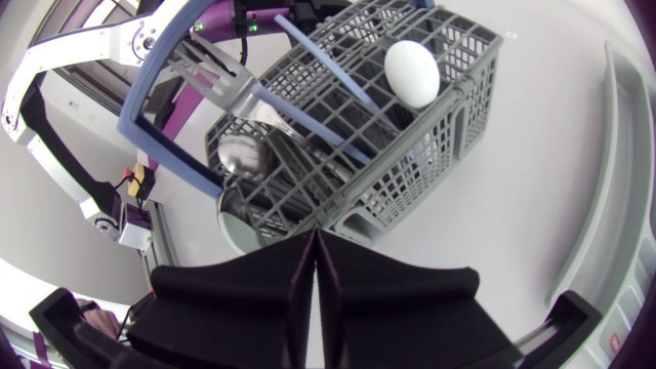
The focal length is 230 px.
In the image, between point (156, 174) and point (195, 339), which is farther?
point (156, 174)

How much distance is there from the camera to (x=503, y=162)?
17.5 centimetres

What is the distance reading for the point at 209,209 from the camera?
1.142 ft

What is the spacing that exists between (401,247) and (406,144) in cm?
12.8

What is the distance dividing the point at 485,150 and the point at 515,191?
0.052 m

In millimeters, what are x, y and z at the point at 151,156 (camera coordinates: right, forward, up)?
(-88, 99, 9)

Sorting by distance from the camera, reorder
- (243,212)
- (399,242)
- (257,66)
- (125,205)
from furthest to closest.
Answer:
(257,66) > (125,205) > (399,242) > (243,212)

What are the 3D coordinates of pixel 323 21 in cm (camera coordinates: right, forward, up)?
(0.5, 22.2, 17.0)

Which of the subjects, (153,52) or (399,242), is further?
(399,242)

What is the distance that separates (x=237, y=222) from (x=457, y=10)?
44.8cm

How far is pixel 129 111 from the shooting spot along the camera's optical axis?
3.11 inches

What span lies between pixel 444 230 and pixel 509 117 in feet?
0.480

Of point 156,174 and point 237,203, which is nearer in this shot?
point 237,203

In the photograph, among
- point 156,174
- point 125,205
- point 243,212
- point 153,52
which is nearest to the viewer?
point 153,52

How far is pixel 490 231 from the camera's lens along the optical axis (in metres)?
0.160

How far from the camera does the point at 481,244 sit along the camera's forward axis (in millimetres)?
160

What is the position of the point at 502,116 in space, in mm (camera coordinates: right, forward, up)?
(200, 189, 61)

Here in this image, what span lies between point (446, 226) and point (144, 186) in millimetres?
657

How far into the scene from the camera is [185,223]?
1.218 feet

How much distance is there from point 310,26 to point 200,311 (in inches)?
9.95

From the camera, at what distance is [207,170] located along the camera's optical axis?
13.4 cm

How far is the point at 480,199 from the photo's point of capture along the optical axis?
17.6 centimetres

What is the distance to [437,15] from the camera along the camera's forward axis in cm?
13.4
